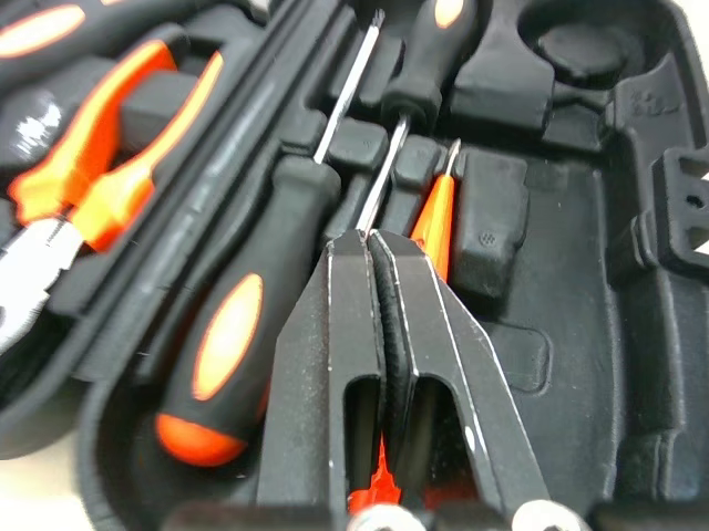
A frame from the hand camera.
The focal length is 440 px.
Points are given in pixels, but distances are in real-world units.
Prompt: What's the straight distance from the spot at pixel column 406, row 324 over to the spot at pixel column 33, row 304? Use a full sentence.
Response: distance from the spot at pixel column 406, row 324 to the spot at pixel column 33, row 304 is roughly 10.4 cm

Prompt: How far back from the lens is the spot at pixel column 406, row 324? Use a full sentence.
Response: The spot at pixel column 406, row 324 is at a depth of 6.3 cm.

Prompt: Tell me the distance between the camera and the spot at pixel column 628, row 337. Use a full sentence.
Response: The distance from the camera to the spot at pixel column 628, row 337 is 11.8 cm.

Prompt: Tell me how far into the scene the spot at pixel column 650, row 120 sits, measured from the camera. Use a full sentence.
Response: In this image, the depth of the spot at pixel column 650, row 120 is roughly 13.9 cm.

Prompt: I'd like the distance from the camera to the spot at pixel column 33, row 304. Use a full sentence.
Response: The camera sees the spot at pixel column 33, row 304 at a depth of 11.3 cm.

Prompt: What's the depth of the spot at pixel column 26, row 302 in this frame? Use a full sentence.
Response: From where the picture was taken, the spot at pixel column 26, row 302 is about 11.3 cm away.

